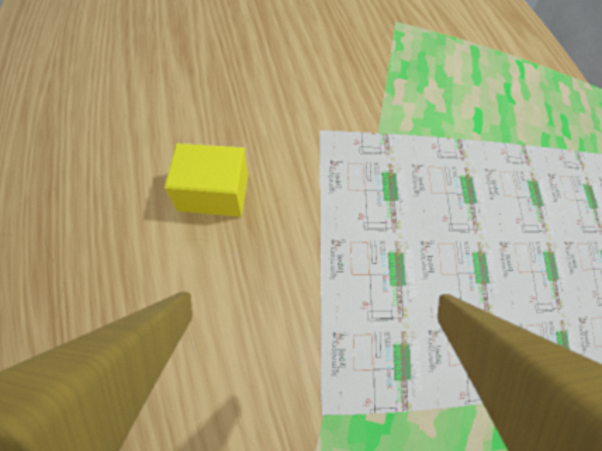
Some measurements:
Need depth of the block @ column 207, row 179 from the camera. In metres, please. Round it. Its depth is about 0.26 metres.
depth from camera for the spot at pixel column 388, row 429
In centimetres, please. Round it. 24 centimetres.
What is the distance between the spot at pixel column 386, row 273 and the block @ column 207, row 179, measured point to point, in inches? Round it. Just about 5 inches.
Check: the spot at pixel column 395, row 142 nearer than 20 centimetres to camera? No.
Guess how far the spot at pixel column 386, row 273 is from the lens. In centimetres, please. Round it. Looks like 28 centimetres.
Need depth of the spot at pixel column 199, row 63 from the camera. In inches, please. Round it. 14 inches, roughly.
